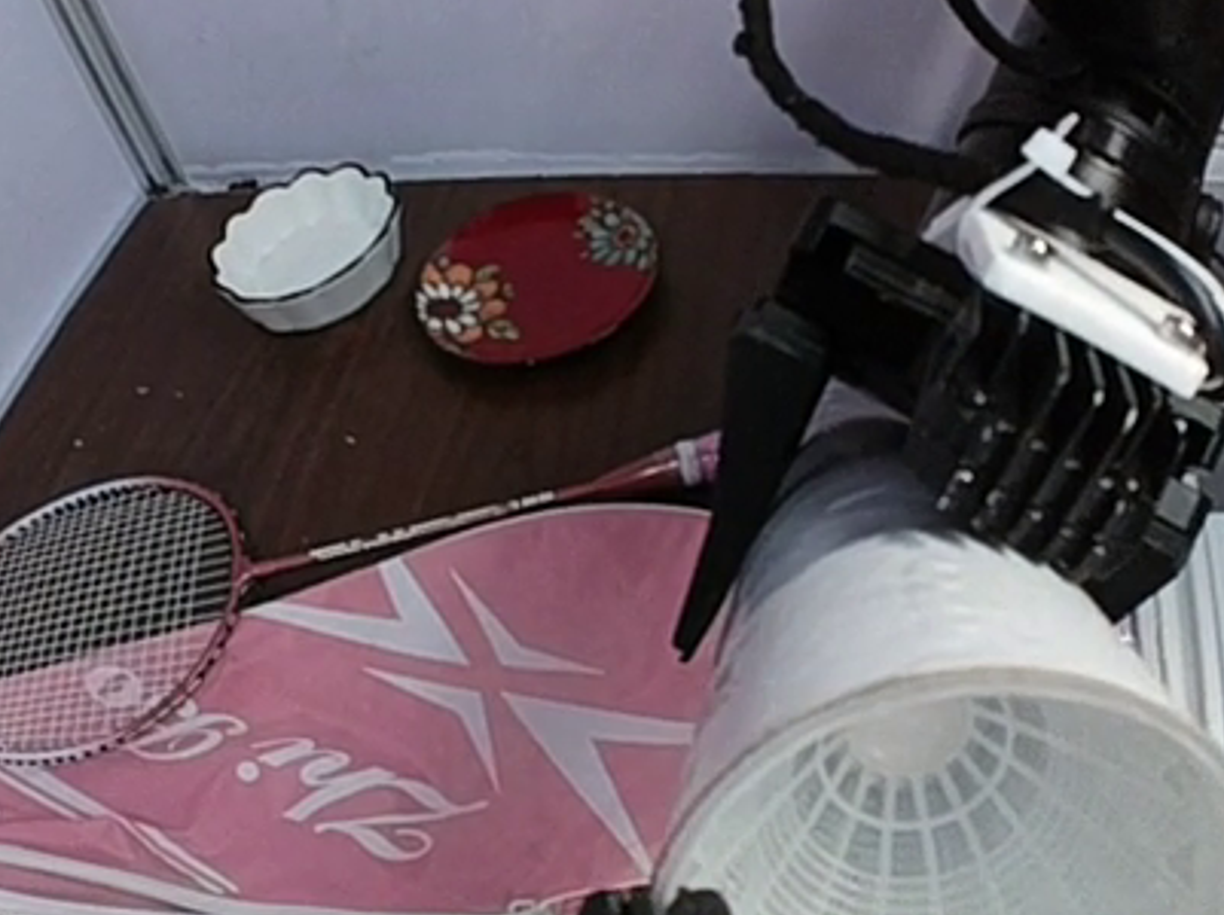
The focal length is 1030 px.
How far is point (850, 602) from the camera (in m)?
0.12
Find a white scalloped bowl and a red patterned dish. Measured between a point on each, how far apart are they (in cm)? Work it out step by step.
White scalloped bowl: pixel (343, 215), depth ≈ 70.3 cm
Red patterned dish: pixel (538, 282), depth ≈ 65.0 cm
Gap across the image ≈ 15.8 cm
Depth gap = 70.3 - 65.0 = 5.3 cm
Distance = √(gap across the image² + depth gap²) = √(15.8² + 5.3²) = 16.7 cm
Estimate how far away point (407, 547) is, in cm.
53.8
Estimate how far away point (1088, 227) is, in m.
0.15
